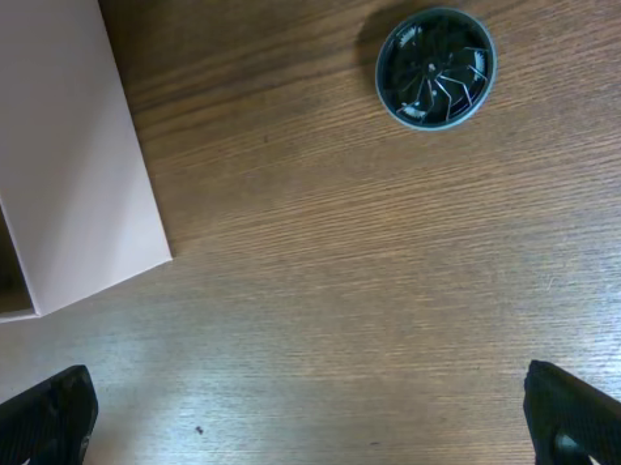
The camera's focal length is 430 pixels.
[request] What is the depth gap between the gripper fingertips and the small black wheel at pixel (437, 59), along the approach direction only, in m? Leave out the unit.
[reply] 0.13
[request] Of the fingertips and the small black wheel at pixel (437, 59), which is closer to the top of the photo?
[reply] the small black wheel at pixel (437, 59)
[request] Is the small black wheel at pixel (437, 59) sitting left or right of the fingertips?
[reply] right
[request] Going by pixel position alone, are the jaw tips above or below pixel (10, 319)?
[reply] below
